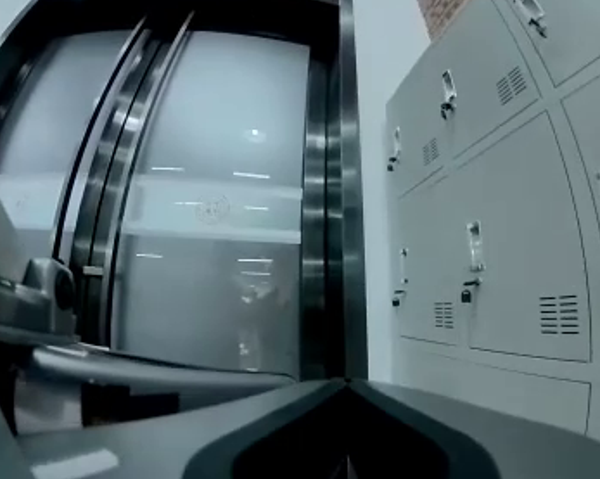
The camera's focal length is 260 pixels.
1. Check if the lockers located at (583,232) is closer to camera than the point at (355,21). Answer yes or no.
Yes.
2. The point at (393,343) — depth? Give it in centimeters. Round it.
It's about 75 cm away.
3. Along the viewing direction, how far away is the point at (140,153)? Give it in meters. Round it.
Around 1.01 m.
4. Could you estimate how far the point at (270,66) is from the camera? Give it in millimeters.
Somewhere near 1225 mm.
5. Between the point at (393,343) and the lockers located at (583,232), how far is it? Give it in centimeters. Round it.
Roughly 63 cm.
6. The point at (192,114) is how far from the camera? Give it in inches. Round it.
Roughly 43 in from the viewpoint.
